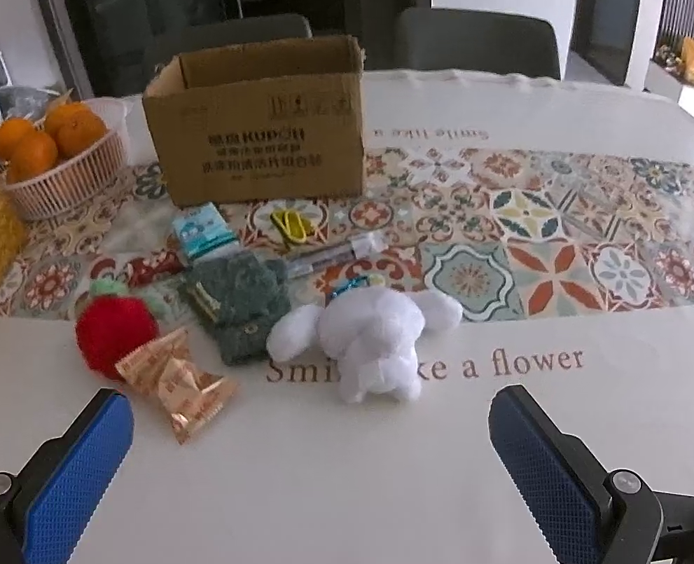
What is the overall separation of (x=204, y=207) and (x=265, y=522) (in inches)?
12.90

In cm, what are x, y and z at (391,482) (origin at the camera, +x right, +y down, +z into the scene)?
(3.4, 14.3, 28.4)

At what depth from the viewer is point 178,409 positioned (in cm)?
29.9

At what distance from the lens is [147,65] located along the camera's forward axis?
75.8cm

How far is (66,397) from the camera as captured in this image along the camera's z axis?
0.325 metres

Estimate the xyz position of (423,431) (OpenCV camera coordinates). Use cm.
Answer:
(5.9, 11.3, 30.9)

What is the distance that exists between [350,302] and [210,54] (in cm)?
38.6

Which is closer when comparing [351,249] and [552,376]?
[552,376]

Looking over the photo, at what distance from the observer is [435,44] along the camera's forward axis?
774 millimetres

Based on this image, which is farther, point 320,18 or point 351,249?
point 320,18

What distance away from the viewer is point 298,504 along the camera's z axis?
0.275 meters

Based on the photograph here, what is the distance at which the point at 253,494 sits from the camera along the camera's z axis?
0.915ft

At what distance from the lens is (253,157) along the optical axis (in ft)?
1.464

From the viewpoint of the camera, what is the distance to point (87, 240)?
46.9 cm

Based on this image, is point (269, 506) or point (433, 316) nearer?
point (269, 506)

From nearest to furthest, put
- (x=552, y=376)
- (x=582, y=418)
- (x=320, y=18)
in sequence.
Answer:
1. (x=582, y=418)
2. (x=552, y=376)
3. (x=320, y=18)

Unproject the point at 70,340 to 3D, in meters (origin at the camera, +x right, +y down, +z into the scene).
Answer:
(-0.276, 0.062, 0.367)

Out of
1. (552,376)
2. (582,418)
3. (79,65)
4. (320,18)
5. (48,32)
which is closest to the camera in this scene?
(582,418)

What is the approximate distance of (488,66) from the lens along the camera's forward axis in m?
0.784

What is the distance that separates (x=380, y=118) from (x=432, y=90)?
0.150 metres

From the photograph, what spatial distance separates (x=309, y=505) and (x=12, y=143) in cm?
66.0

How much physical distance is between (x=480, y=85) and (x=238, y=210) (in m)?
0.525

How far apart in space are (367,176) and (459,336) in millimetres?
249
